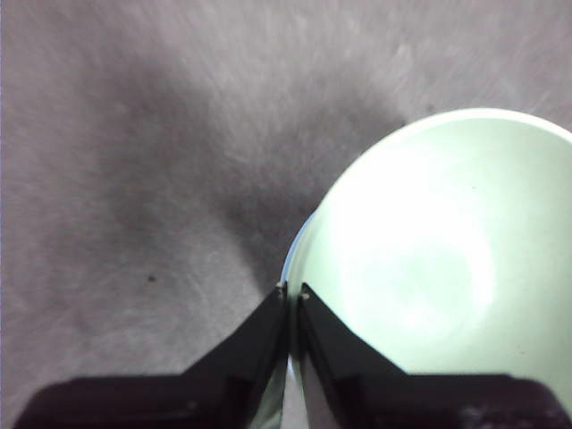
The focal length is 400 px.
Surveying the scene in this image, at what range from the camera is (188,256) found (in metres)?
0.243

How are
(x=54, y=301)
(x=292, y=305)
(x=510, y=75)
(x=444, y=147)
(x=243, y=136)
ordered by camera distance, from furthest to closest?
(x=510, y=75) → (x=243, y=136) → (x=54, y=301) → (x=444, y=147) → (x=292, y=305)

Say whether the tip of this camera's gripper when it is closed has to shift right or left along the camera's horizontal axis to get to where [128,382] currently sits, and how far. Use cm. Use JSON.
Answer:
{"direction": "left", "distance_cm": 2.3}

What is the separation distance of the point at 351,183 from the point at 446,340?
0.087 meters

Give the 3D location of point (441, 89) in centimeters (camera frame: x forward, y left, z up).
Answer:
(29.7, -10.9, 9.1)

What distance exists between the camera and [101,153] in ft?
0.808

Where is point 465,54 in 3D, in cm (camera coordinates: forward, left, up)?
(30.6, -13.0, 12.1)

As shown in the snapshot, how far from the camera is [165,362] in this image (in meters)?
0.231

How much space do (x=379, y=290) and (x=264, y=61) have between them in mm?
183

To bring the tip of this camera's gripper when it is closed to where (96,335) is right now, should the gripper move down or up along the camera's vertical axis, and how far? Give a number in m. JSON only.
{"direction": "down", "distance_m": 0.040}

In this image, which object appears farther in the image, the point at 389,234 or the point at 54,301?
the point at 54,301

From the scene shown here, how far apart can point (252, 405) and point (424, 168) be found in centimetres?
11.6

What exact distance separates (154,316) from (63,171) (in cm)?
10.1

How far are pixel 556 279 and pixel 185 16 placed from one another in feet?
0.865

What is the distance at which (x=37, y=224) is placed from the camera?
23.3 cm

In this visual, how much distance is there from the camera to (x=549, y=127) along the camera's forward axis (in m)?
0.138

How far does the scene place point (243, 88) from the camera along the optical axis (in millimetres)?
272

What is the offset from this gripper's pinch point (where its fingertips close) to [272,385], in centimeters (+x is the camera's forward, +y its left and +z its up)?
(-3.6, 0.5, -1.4)

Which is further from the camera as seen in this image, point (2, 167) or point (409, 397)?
point (2, 167)

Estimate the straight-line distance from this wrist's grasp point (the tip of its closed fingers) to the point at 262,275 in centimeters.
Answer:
11.8

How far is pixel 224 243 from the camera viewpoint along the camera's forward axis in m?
0.248

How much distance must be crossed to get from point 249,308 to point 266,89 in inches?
5.69

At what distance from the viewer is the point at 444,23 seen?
0.309 metres

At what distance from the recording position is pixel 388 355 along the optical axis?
171 mm

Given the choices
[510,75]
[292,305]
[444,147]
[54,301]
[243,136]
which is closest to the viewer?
[292,305]

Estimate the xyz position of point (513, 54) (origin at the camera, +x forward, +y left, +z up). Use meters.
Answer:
(0.313, -0.170, 0.123)

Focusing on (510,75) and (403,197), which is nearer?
(403,197)
